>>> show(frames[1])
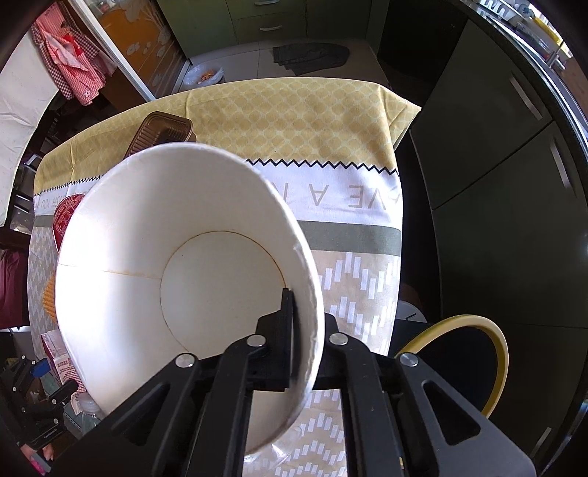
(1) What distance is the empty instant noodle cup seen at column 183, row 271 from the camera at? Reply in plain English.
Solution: I'd say 15.8 cm.
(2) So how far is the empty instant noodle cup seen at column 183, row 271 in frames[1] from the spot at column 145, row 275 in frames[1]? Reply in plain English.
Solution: It comes to 3.1 cm.
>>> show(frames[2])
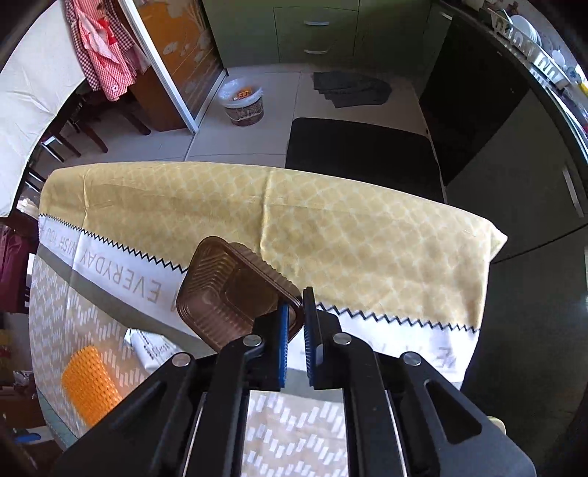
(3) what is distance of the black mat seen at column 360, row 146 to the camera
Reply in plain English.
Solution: The depth is 99.6 cm.
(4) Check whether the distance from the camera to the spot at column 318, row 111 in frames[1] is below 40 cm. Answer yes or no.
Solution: yes
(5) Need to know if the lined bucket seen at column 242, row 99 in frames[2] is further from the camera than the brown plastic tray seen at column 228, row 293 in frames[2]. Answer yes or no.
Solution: yes
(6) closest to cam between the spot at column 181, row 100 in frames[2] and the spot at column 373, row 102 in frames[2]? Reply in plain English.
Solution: That's the spot at column 181, row 100 in frames[2].
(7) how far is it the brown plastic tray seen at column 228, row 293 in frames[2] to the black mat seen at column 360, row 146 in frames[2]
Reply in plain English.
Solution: That's roughly 107.1 cm.
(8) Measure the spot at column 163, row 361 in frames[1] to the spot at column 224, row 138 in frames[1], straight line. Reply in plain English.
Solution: Roughly 19.1 cm in a straight line.
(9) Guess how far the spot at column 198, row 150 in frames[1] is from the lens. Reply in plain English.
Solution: Roughly 8.2 cm.
